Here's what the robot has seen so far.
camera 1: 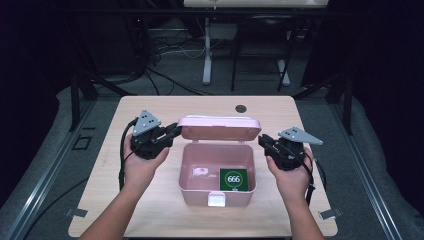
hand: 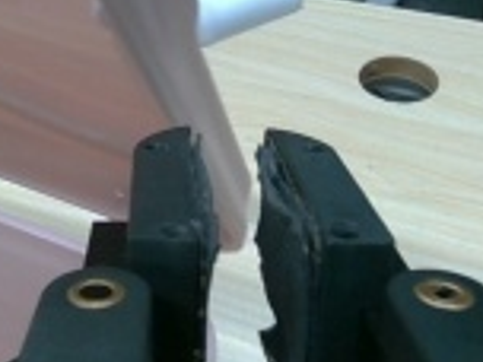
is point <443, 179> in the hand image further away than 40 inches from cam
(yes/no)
no
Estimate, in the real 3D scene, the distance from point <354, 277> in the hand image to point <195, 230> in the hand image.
~0.7 inches
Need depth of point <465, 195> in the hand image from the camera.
~15.0 inches
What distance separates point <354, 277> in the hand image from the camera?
~3.0 inches
